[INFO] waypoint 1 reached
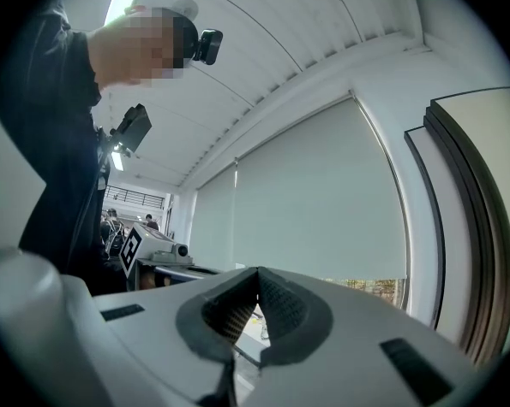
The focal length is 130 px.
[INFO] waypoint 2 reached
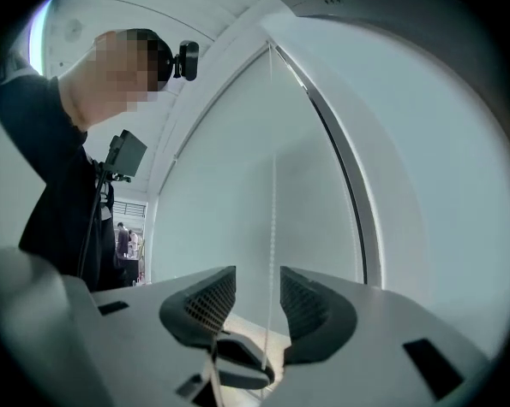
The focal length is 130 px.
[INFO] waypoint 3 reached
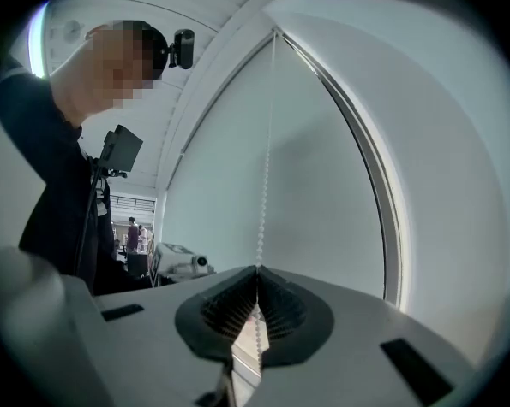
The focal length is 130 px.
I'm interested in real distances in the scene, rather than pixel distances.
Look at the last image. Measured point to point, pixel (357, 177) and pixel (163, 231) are 296 cm apart.
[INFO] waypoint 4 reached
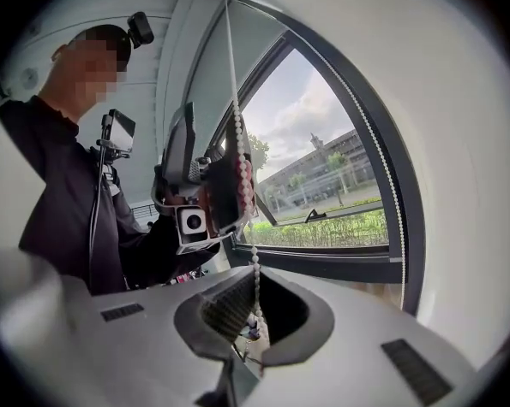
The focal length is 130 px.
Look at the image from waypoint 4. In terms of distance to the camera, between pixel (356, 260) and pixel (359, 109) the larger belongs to pixel (356, 260).
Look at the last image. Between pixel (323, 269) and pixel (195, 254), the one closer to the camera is pixel (195, 254).
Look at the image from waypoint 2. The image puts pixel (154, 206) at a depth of 268 cm.
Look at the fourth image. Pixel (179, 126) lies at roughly 8 cm from the camera.
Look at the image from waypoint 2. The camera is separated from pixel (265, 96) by 54 cm.
